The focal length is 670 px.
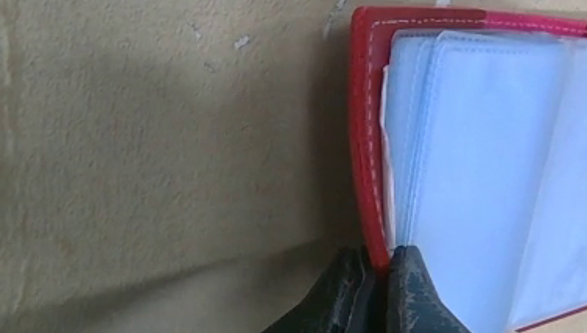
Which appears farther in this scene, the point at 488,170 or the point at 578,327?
the point at 578,327

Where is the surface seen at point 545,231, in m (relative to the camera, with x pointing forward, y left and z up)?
(0.196, -0.077, -0.020)

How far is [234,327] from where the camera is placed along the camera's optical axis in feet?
0.533

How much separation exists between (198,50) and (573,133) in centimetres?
11.4

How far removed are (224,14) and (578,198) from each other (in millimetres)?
128

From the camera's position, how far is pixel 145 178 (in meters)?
0.138

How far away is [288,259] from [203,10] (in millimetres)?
63

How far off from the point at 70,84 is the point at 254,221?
50 mm

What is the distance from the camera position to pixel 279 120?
149 mm

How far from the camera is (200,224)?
148 millimetres

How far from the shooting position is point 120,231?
0.459 ft

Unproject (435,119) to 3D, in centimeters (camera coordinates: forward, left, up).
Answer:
(15.1, -3.3, 1.1)

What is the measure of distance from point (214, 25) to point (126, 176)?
0.034 metres

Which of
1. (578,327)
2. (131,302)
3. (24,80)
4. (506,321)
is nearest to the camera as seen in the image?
(24,80)

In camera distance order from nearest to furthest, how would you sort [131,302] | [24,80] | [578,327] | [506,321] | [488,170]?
[24,80] < [131,302] < [488,170] < [506,321] < [578,327]

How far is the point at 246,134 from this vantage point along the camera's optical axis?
14.6 cm

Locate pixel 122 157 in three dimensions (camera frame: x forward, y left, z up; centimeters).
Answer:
(13.5, 3.1, 0.2)

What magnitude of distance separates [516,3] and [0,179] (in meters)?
0.127

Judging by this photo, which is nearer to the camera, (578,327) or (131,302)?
(131,302)

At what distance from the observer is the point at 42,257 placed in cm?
13.4

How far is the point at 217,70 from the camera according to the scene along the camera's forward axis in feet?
0.452

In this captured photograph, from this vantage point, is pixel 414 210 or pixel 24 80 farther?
pixel 414 210

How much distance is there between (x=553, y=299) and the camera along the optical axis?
0.694ft
